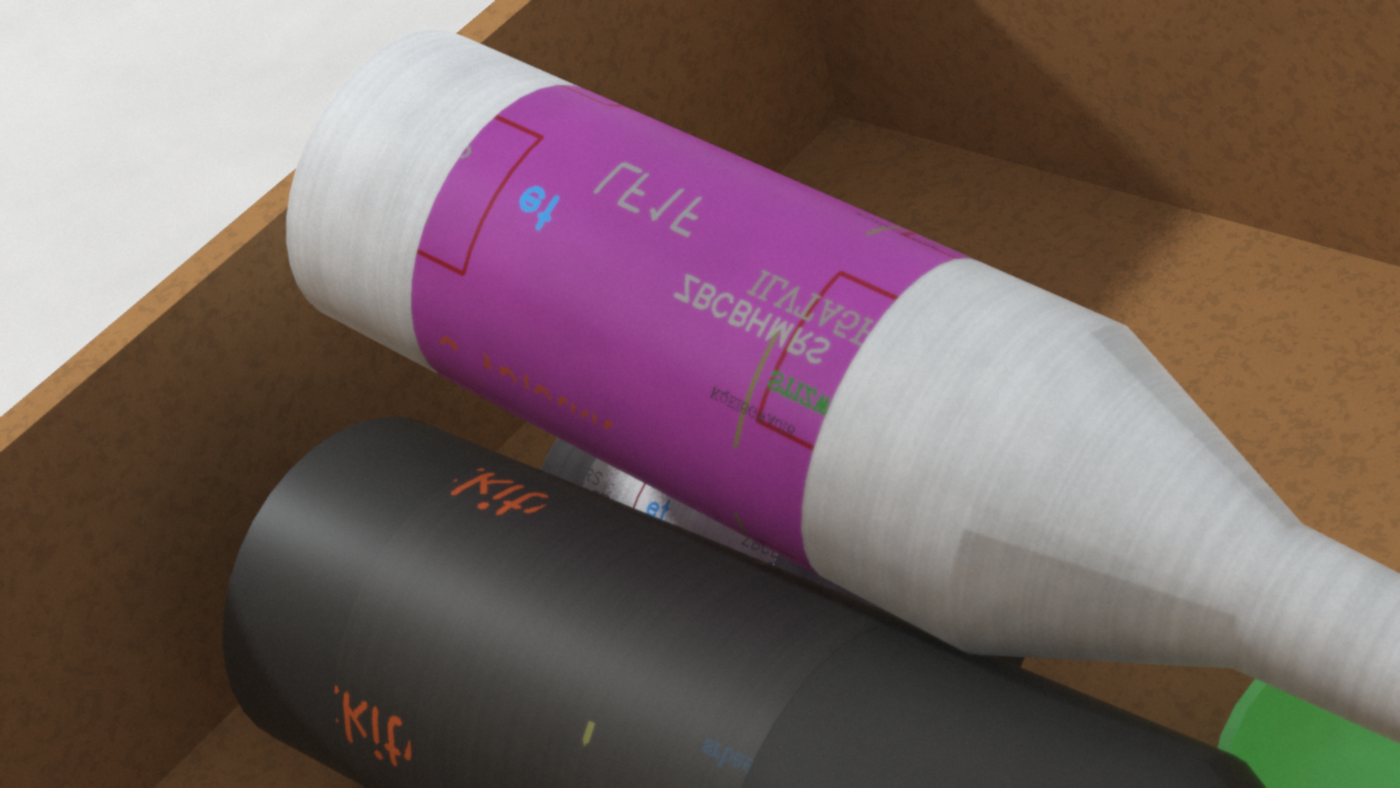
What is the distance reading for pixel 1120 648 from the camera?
491 millimetres

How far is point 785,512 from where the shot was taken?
1.677 feet

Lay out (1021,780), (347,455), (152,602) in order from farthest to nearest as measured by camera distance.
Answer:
(152,602), (347,455), (1021,780)

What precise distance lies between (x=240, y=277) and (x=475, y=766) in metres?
0.155

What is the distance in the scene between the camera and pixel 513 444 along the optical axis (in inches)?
28.55

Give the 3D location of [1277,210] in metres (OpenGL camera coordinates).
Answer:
(0.167, 0.053, -0.711)

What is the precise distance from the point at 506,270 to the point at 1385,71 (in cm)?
25.8

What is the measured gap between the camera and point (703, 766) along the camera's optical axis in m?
0.506

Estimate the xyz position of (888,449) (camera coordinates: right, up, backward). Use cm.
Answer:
(3.8, -1.1, -49.1)

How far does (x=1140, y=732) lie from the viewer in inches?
19.21

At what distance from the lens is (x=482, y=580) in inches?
21.75

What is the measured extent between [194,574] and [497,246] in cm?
15.7

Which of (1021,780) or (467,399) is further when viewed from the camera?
(467,399)

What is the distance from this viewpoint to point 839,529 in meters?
0.503

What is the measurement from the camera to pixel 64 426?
0.596 meters

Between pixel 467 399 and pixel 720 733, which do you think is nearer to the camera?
pixel 720 733

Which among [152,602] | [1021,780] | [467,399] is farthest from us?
[467,399]

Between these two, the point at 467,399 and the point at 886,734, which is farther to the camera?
the point at 467,399

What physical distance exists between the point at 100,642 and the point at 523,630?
142mm

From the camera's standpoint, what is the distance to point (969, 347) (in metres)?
0.492

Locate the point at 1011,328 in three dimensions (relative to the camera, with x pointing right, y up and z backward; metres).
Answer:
(0.063, 0.013, -0.495)

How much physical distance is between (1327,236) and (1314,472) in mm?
92

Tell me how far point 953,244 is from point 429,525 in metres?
0.239
